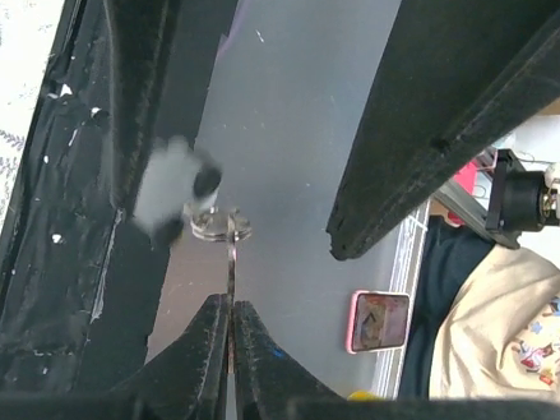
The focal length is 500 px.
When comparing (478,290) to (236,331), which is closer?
(236,331)

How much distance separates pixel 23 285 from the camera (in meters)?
0.30

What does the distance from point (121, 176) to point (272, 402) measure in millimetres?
49

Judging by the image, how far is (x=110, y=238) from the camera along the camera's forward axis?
1.156 ft

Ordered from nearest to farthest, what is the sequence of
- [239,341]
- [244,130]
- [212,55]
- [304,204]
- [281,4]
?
[239,341], [212,55], [244,130], [281,4], [304,204]

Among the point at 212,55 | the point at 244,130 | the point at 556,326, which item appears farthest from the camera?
the point at 556,326

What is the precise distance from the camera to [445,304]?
0.97 m

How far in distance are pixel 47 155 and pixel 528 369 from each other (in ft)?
2.89

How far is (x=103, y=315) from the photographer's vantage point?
349 mm

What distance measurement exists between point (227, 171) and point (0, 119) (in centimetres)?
19.7

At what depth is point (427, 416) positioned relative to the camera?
0.108ft

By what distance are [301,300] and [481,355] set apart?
54.1 cm

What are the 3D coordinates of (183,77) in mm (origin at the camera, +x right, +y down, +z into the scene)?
(-78, -106, 403)

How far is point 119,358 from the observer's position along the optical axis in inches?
14.14

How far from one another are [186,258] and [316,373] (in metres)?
0.24

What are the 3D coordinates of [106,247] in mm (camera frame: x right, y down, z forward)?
(-125, 27, 351)

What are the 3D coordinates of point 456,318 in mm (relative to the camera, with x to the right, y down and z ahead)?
(324, 201, 942)

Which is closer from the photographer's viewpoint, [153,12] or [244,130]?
[153,12]

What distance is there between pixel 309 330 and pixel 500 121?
48.8 centimetres

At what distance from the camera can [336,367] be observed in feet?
1.95

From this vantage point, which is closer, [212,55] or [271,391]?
[271,391]

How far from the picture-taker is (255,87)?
1.548 ft

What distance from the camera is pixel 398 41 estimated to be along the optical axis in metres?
0.11
